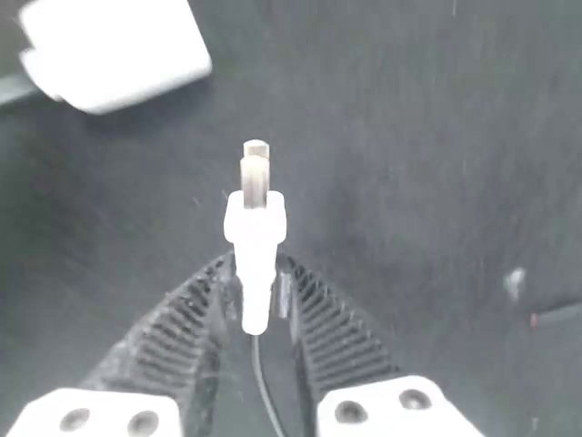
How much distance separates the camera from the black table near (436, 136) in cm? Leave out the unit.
16.2
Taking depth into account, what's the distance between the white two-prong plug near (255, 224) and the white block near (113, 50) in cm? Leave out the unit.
7.3
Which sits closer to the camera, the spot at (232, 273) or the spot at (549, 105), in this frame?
spot at (232, 273)
